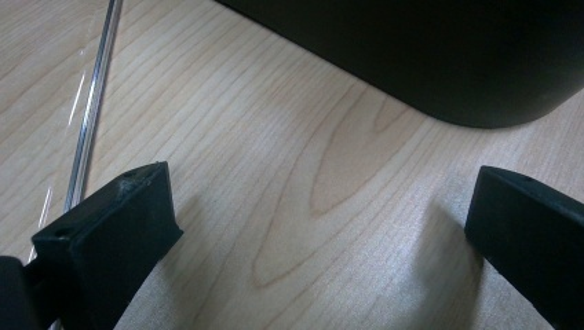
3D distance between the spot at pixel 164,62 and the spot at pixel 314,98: 64 millimetres
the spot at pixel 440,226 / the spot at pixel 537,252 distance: 33 millimetres
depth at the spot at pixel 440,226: 96 millimetres
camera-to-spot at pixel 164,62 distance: 124 millimetres
